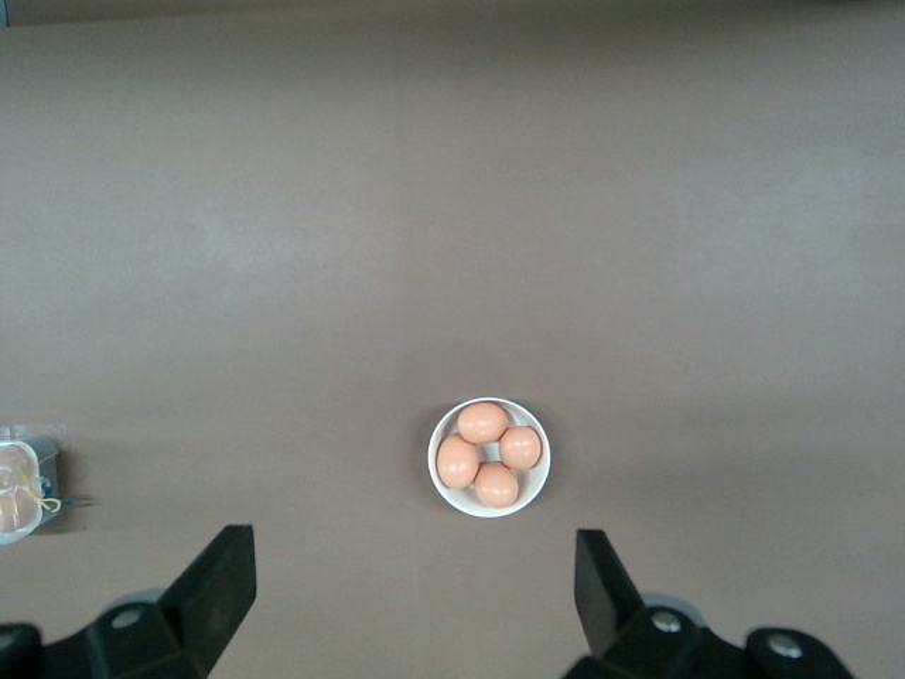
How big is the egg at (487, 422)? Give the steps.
Actual size ~ 4.9 cm
Edge pixels: (457, 422), (506, 422)
Size in the image = 506 - 457 = 49 px
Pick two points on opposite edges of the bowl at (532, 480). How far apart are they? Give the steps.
Actual size ~ 12.3 cm
Edge pixels: (427, 457), (549, 457)
Size in the image = 549 - 427 = 122 px
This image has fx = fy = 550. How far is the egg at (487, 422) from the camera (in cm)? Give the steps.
Distance = focal length * actual size / size in the image = 550 * 4.9 / 49 = 55.0 cm
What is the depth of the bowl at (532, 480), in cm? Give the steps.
Distance = focal length * actual size / size in the image = 550 * 12.3 / 122 = 55.5 cm
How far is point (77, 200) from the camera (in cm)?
57.4
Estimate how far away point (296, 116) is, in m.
0.563
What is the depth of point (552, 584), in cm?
58.8
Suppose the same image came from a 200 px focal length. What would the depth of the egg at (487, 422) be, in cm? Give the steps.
Distance = focal length * actual size / size in the image = 200 * 4.9 / 49 = 20.0 cm
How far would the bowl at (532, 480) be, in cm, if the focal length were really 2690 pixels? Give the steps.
Distance = focal length * actual size / size in the image = 2690 * 12.3 / 122 = 271.2 cm
